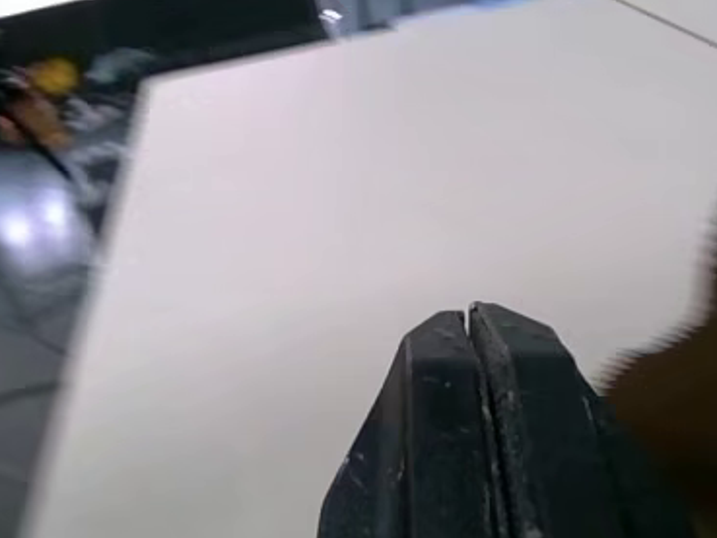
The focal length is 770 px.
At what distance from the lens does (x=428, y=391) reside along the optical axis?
0.073m

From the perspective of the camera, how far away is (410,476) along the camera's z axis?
0.210 feet

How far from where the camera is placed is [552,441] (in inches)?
2.58

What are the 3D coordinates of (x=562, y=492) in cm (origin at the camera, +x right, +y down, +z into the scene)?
(1.7, 1.8, 6.1)

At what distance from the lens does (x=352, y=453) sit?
0.073m

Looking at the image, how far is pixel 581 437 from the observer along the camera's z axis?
2.61 inches

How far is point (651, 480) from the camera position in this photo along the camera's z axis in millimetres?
66

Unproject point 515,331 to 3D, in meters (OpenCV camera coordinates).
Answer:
(0.017, 0.007, 0.083)

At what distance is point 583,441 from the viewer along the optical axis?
6.6 cm

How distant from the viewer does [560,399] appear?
7.0 centimetres

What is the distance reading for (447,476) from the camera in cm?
6.4

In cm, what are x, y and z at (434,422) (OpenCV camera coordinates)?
(0.7, 1.4, 6.9)
